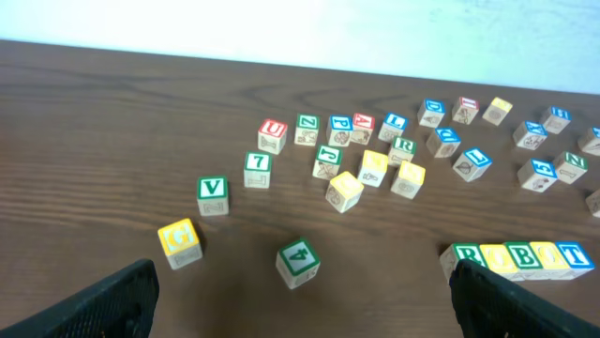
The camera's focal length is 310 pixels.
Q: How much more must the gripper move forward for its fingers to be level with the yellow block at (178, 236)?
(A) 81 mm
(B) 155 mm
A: B
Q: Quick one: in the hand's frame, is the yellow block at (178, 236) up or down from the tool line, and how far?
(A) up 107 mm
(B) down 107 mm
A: B
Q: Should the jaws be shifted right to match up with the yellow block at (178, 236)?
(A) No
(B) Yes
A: A
